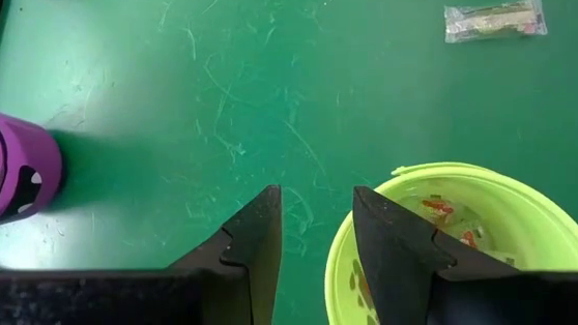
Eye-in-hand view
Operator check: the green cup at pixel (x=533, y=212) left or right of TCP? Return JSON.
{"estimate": "right"}
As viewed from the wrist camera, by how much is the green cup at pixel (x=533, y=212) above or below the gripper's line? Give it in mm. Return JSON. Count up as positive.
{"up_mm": -48}
